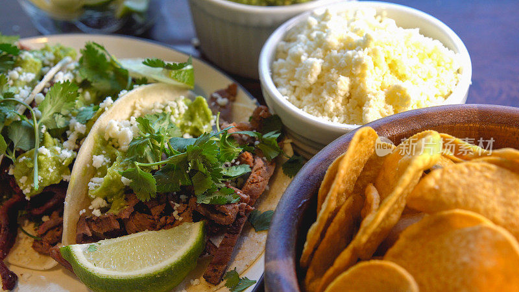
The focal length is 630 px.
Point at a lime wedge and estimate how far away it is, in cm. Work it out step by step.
Location: (159, 73)
Edges: (120, 63), (194, 80)
Size in the image = √((194 - 120)² + (80 - 63)²) = 76 px
True size ≈ 3.9 cm
Depth = focal length × true size / size in the image = 630 × 3.9 / 76 = 32.3 cm
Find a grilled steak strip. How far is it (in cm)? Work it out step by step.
Location: (240, 221)
Edges: (210, 282), (267, 161)
Size in the image = √((267 - 210)² + (282 - 161)²) = 134 px
True size ≈ 5.8 cm
Depth = focal length × true size / size in the image = 630 × 5.8 / 134 = 27.3 cm
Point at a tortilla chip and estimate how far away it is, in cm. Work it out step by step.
Location: (340, 187)
Edges: (301, 265), (370, 128)
Size in the image = √((370 - 301)² + (265 - 128)²) = 153 px
True size ≈ 5.3 cm
Depth = focal length × true size / size in the image = 630 × 5.3 / 153 = 21.8 cm
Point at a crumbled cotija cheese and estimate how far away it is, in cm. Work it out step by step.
Location: (362, 67)
Edges: (274, 63), (459, 73)
Size in the image = √((459 - 274)² + (73 - 63)²) = 185 px
True size ≈ 8.4 cm
Depth = focal length × true size / size in the image = 630 × 8.4 / 185 = 28.6 cm
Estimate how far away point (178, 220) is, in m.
0.272
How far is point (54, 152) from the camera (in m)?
0.289
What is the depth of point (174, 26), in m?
0.426
